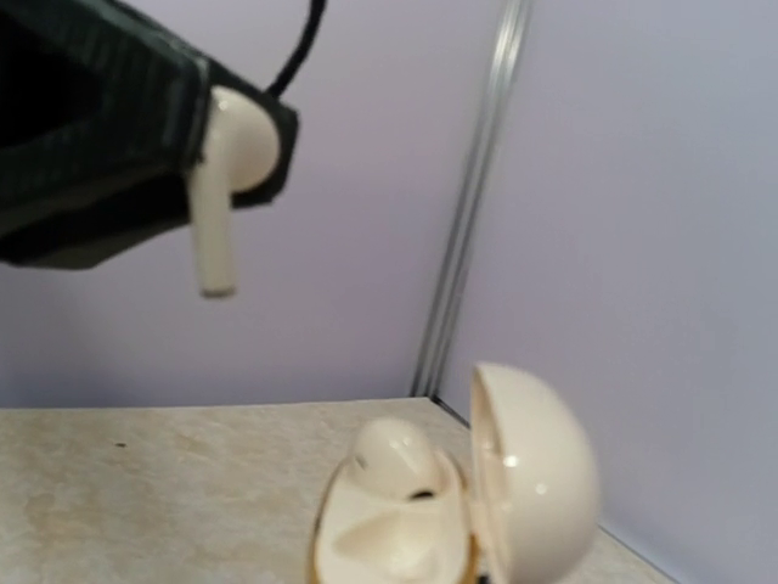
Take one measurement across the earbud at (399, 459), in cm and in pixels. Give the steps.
True size ~ 1.4 cm
Opposite edges: (350, 459), (438, 459)
Apparent size = 438 - 350 = 88 px
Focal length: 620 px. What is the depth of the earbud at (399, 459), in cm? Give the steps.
Depth = focal length * true size / apparent size = 620 * 1.4 / 88 = 9.9 cm
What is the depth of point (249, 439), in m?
0.718
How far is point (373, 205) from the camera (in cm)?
87.5
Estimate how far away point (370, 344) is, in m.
0.952
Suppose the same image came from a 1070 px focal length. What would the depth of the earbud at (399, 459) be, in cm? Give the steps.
Depth = focal length * true size / apparent size = 1070 * 1.4 / 88 = 17.0 cm
